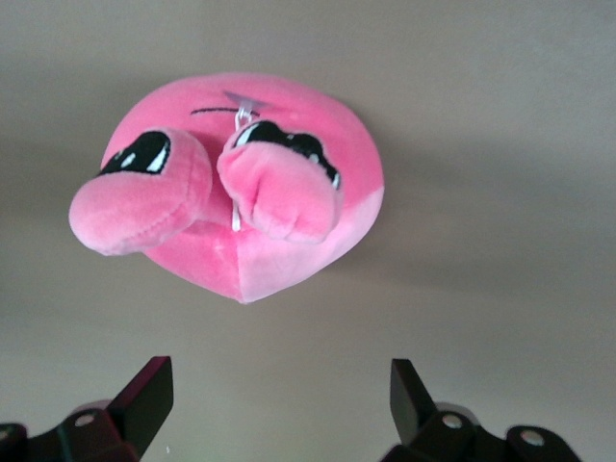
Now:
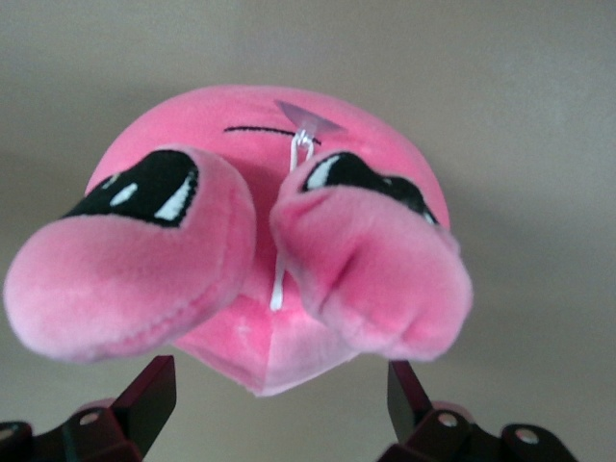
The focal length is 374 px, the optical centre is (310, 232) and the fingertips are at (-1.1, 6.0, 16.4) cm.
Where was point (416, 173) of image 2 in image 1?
[337, 129]
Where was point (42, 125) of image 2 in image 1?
[56, 120]
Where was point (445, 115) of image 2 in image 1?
[379, 78]
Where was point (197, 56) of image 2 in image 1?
[173, 50]
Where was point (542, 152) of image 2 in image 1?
[465, 101]
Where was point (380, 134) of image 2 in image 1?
[307, 103]
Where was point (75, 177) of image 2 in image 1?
[88, 160]
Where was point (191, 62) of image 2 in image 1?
[168, 56]
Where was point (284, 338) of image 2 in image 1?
[246, 250]
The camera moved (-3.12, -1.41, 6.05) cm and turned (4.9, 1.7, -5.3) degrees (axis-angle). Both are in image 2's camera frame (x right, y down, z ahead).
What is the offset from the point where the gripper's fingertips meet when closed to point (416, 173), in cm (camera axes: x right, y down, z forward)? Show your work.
In image 1: (337, 129)
Lens distortion: small
Without the rotation = (337, 129) rotated by (-4.9, -1.7, 5.3) degrees = (333, 165)
Parallax in x = 333 - 416 = -83 px
Pixels from centre = 333 - 310 = 23 px
Depth = (focal length * move right - pixels from centre * move ahead) / parallax = (374 * (-3.12) - 23 * 6.05) / (-83) = (-1166.88 - 139.15) / (-83) = -1306.03 / (-83) = 15.7 cm
Right of the camera = (x - centre x) * depth / focal length = (416 - 310) * 15.7 / 374 = 4.4 cm
Down from the camera = (y - centre y) * depth / focal length = (173 - 232) * 15.7 / 374 = -2.5 cm
Offset = (right, down, depth) - fingertips = (4.4, -2.5, 15.7) - (-1.1, 6.0, 16.4) = (5.5, -8.5, -0.7) cm
Is that point where the fingertips would close? no
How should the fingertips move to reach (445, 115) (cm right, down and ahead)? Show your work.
In image 1: (379, 78)
Lens distortion: small
Without the rotation = (379, 78) rotated by (-4.9, -1.7, 5.3) degrees = (378, 121)
Parallax in x = 378 - 445 = -67 px
Pixels from centre = 378 - 310 = 68 px
Depth = (focal length * move right - pixels from centre * move ahead) / parallax = (374 * (-3.12) - 68 * 6.05) / (-67) = (-1166.88 - 411.4) / (-67) = -1578.28 / (-67) = 23.6 cm
Right of the camera = (x - centre x) * depth / focal length = (445 - 310) * 23.6 / 374 = 8.5 cm
Down from the camera = (y - centre y) * depth / focal length = (115 - 232) * 23.6 / 374 = -7.4 cm
Offset = (right, down, depth) - fingertips = (8.5, -7.4, 23.6) - (-1.1, 6.0, 16.4) = (9.6, -13.4, 7.2) cm
Is that point where the fingertips would close? no
